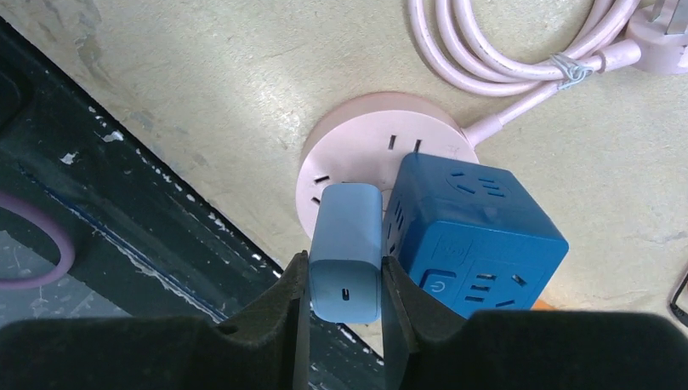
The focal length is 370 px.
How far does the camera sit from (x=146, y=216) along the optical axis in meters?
0.23

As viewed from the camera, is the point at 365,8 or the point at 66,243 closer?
the point at 365,8

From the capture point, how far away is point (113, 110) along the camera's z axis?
202mm

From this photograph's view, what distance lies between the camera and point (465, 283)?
0.483ft

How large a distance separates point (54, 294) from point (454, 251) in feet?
0.92

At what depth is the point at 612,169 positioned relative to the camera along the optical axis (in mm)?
219

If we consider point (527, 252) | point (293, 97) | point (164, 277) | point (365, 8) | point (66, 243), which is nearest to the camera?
point (527, 252)

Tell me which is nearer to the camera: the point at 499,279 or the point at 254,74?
the point at 499,279

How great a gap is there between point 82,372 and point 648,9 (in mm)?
230

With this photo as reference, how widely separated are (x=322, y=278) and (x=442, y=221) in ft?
0.16

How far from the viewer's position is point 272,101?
0.20 meters

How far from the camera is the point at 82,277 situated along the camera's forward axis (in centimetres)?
25.4

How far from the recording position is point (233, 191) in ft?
0.75

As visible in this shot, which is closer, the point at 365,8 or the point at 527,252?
the point at 527,252

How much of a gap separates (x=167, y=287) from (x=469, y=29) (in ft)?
0.81

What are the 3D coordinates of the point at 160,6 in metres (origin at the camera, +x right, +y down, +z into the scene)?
(-0.087, -0.090, 0.176)

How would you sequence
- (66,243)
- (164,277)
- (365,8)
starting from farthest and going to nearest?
(164,277)
(66,243)
(365,8)

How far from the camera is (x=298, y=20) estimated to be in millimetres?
179

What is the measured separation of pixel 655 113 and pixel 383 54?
0.16 metres

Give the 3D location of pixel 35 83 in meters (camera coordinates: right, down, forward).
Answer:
(-0.159, -0.057, 0.192)

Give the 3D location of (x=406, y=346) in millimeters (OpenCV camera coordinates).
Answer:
(11, 27, 65)

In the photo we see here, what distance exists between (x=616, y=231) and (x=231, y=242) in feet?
0.85

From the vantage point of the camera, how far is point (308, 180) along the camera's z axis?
191mm
